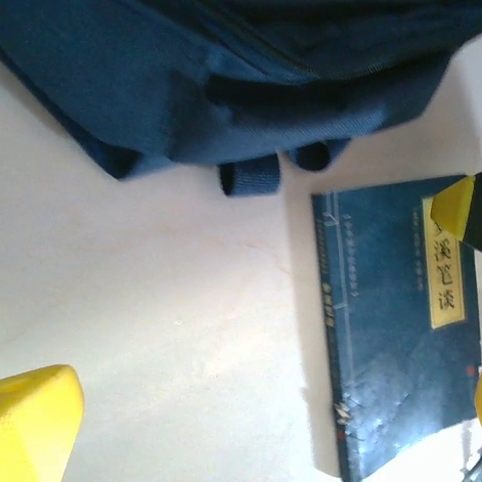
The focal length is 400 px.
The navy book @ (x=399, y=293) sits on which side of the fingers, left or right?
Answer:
right
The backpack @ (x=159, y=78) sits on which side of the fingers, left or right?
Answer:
left
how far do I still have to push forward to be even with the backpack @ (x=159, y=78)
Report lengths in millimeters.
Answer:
62 millimeters
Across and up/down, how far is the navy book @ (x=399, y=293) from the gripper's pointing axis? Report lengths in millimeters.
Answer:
81 millimeters right and 81 millimeters down
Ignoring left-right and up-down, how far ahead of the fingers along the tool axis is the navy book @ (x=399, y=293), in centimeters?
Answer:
15.2 centimeters
